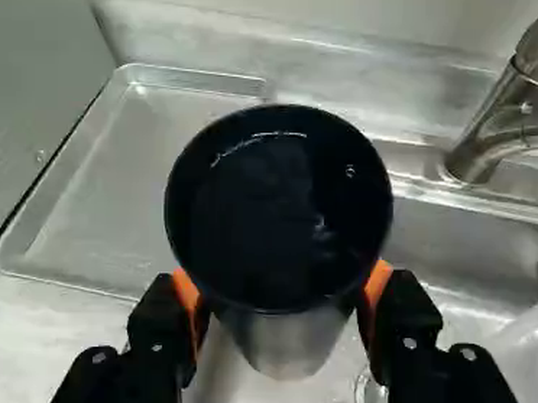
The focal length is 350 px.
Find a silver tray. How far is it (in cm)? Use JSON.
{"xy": [87, 230], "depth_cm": 38.4}
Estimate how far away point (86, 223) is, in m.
0.39
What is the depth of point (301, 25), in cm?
43.5
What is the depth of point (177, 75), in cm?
49.6
